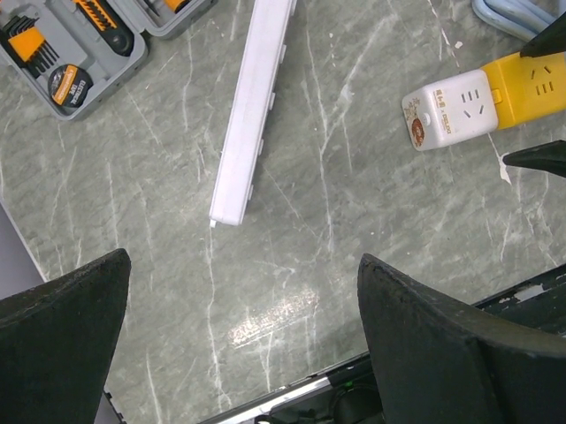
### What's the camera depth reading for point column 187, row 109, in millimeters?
401 millimetres

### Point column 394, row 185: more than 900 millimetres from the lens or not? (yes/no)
no

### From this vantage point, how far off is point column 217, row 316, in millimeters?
425 millimetres

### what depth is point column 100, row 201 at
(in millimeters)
411 millimetres

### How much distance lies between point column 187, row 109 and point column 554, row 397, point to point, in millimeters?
397 millimetres

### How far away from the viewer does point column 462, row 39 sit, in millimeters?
394 millimetres

